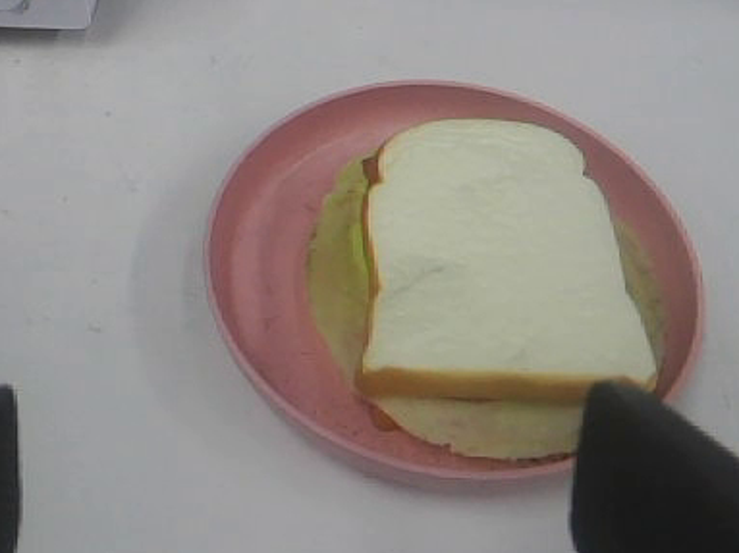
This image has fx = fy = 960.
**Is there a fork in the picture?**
No, there is no fork in the picture.

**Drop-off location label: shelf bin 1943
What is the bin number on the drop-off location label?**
Bin 1943

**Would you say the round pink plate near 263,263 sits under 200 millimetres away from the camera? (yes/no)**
no

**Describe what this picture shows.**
A slice of white bread lies on top of other food, including a flat round piece, on a pink plate on a white surface, with black gripper fingers at the edges.

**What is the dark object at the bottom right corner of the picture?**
A black gripper finger

